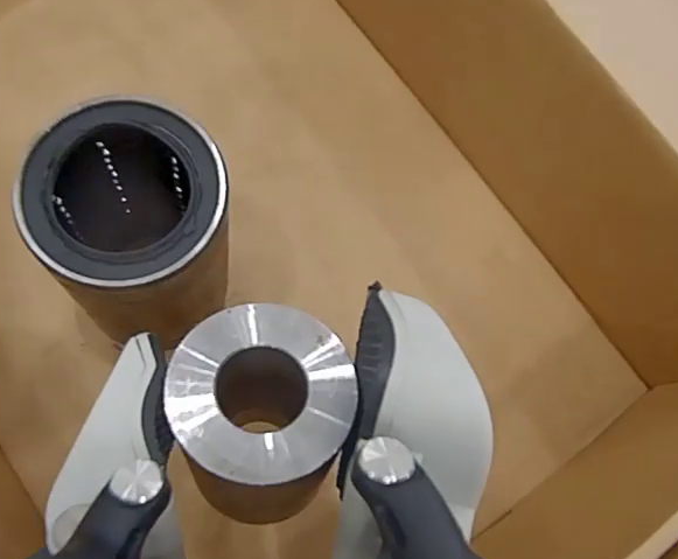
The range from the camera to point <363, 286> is 0.206 m.
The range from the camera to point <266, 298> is 0.198 m.
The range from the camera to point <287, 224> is 0.209 m.
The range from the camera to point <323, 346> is 0.111 m.
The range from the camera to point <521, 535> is 0.169 m.
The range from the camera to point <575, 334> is 0.213 m.
